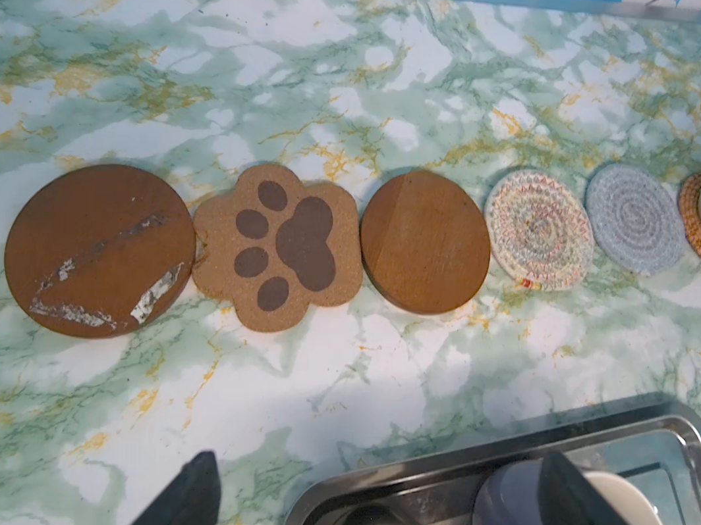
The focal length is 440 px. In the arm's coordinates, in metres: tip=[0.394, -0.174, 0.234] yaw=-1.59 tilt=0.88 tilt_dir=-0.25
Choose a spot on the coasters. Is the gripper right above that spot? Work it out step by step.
Coasters: at (425, 241)
Where the gripper would land: (279, 431)
Error right in the image: about 0.105 m
Error up in the image: about 0.132 m
Image right, in the arm's axes = (cos(yaw), sin(yaw)) = (cos(-1.59), sin(-1.59)) = (-0.019, -1.000)
Image up, in the arm's axes = (-sin(yaw), cos(yaw)) = (1.000, -0.019)
Move = error right * image right + error up * image up = 0.105 * (-0.019, -1.000) + 0.132 * (1.000, -0.019) = (0.130, -0.108) m
Goal = tip + move = (0.394, -0.174) + (0.130, -0.108) = (0.524, -0.282) m
Length of the move = sqrt(0.130^2 + (-0.108)^2) = 0.169 m
Lined up (within 0.02 m)? 0.169 >= 0.02, so no
